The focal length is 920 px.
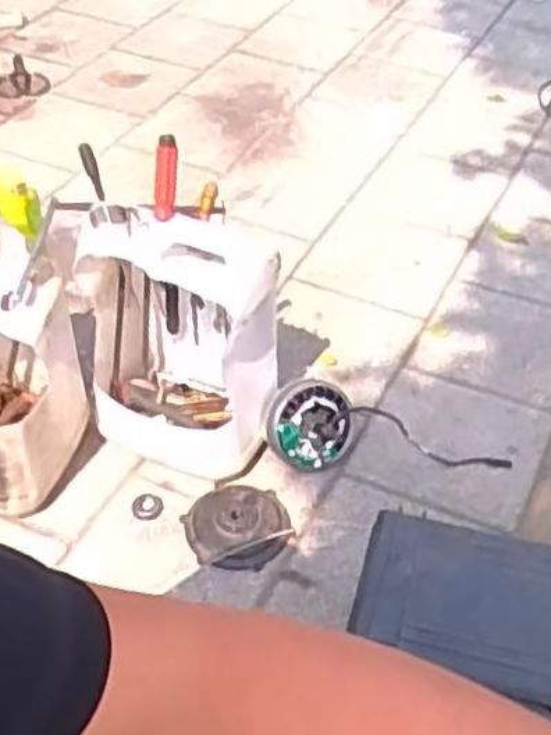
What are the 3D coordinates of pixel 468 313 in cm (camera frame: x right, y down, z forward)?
(30.8, -8.6, 147.2)

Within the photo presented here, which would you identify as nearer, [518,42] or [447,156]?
[447,156]

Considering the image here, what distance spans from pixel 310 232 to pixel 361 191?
120mm

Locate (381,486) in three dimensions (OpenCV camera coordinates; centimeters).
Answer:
(14.1, 15.9, 121.1)

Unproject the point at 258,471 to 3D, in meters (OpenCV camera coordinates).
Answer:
(-0.022, 0.139, 1.220)

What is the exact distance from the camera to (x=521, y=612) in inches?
35.83

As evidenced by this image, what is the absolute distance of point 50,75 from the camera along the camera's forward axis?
201.7cm

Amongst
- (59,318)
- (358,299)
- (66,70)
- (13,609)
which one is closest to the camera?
(13,609)

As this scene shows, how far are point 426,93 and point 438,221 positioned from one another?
483mm

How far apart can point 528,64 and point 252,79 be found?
62.7 centimetres

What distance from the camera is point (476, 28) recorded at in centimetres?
226.1

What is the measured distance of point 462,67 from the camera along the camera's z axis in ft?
6.860

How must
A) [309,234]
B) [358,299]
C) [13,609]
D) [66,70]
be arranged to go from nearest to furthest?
[13,609], [358,299], [309,234], [66,70]

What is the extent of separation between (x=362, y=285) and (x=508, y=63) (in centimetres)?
87.5

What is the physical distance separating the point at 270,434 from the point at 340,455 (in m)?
0.103

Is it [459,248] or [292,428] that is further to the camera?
[459,248]

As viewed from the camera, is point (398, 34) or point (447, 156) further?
point (398, 34)

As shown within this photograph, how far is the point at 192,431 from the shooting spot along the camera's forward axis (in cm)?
118.3

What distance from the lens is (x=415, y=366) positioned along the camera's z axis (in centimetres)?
138.4

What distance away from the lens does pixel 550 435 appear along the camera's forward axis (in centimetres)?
128.8

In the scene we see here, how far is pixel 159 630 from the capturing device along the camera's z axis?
1.112ft

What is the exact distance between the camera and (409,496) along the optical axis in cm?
120.0

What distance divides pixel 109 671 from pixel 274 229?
142.2 cm
